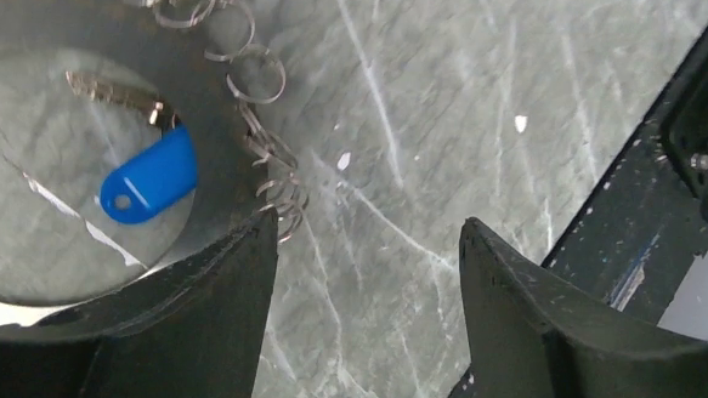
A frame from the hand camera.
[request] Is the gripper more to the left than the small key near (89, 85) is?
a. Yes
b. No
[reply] b. No
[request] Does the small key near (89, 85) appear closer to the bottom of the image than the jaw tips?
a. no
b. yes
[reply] a. no
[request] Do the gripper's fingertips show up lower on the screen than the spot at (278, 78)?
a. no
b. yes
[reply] b. yes
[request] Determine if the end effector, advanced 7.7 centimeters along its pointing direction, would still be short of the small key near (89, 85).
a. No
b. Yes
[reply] a. No
